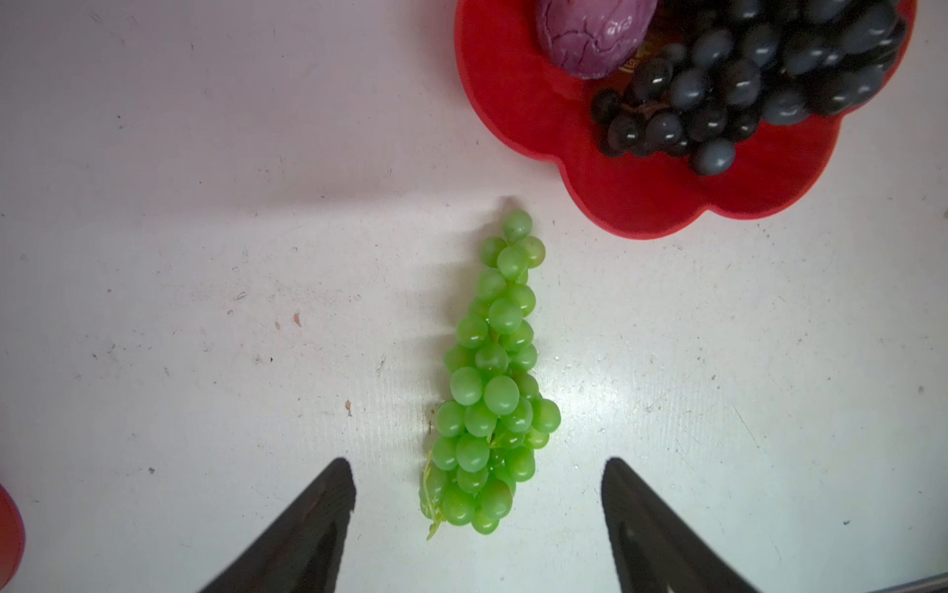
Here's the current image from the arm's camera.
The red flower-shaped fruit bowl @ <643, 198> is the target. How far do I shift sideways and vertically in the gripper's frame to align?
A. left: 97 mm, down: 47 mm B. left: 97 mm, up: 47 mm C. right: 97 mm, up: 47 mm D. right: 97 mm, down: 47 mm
C.

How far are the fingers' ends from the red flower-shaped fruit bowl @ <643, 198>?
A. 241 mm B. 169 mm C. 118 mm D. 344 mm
B.

